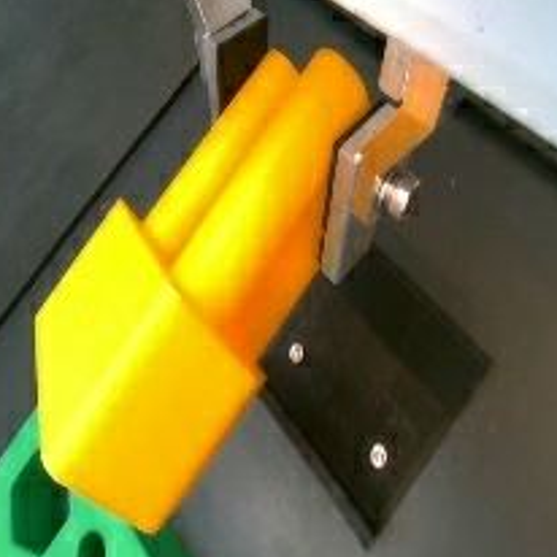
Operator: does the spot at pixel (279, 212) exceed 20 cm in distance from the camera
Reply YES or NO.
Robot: NO
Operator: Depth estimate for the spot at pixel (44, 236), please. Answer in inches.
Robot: 15.3 in
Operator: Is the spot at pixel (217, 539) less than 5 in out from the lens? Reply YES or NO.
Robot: NO
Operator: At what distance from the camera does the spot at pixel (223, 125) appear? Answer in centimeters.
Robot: 13.9 cm
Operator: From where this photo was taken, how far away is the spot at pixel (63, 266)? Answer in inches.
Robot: 15.6 in
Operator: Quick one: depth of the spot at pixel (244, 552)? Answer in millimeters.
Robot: 287 mm
